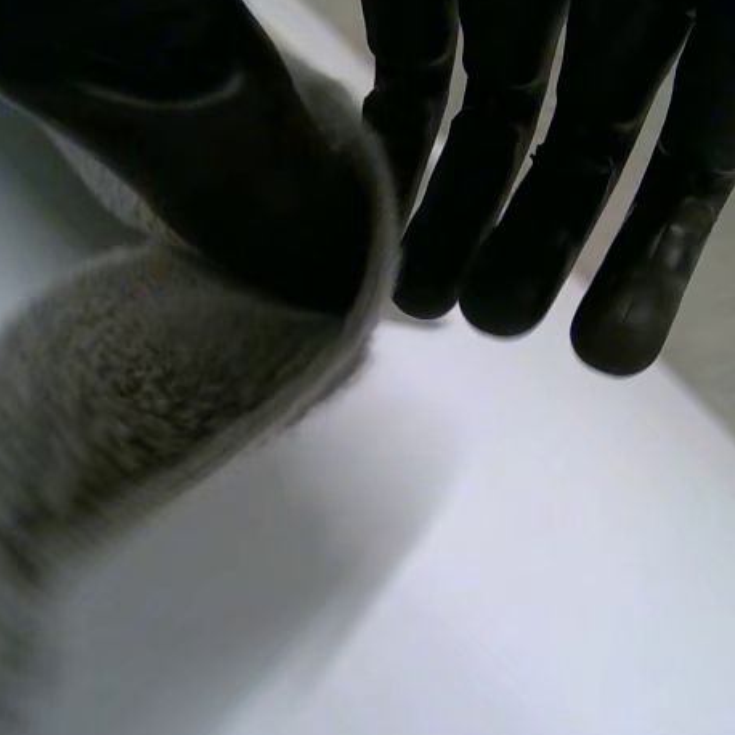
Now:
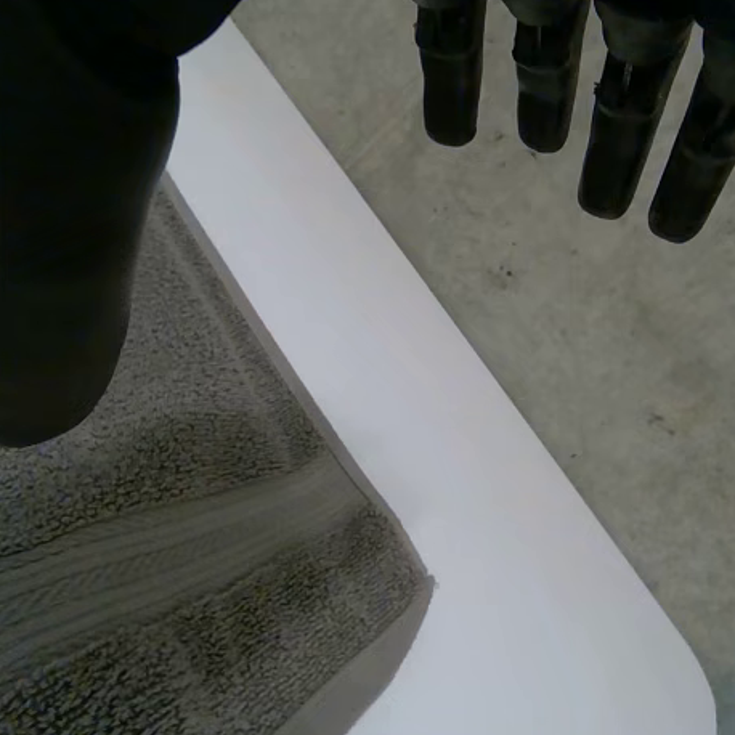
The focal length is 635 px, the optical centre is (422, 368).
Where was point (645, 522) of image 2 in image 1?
out of view
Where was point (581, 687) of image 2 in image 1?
[734, 546]
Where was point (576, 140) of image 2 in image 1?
hidden
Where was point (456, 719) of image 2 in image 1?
[657, 579]
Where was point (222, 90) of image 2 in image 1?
[295, 48]
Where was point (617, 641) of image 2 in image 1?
out of view
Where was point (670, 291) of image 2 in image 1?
out of view
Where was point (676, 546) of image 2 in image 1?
out of view
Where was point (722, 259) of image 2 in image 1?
out of view
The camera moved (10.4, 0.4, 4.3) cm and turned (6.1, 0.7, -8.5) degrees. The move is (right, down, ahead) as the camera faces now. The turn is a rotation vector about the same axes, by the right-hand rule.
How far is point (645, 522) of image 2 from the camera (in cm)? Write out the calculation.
Same point in image 1: out of view, so can't triangulate
Estimated depth: about 61.7 cm
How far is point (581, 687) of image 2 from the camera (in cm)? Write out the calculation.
Same point in image 1: (734, 546)
Lens distortion: small
Without the rotation = (734, 546) rotated by (-6.1, -0.7, 8.5) degrees = (701, 666)
Disparity in x = 701 - 581 = 120 px
Pixels from centre = 701 - 422 = 279 px
Depth = (focal length * move right - pixels from centre * move ahead) / disparity = (635 * 10.4 - 279 * 4.3) / 120 = (6604 - 1199.7) / 120 = 5404.3 / 120 = 45.0 cm
